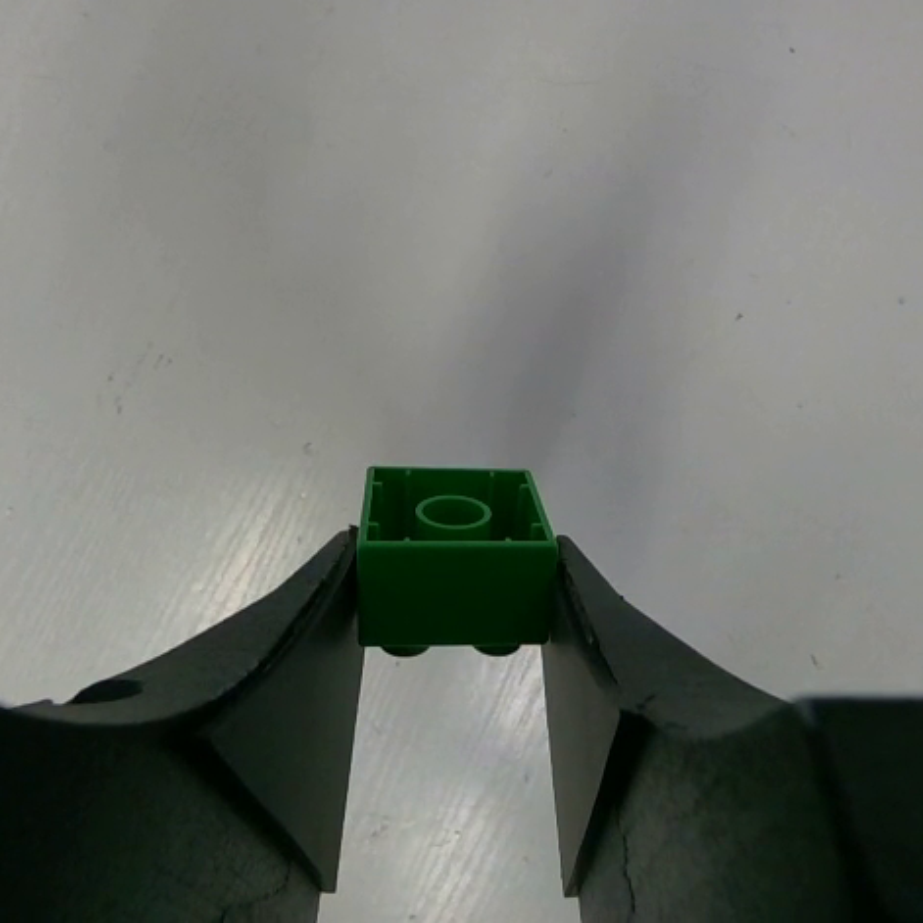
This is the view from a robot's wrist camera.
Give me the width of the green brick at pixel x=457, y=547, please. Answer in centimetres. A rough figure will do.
approximately 3 centimetres
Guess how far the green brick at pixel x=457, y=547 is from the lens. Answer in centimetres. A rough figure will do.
approximately 12 centimetres
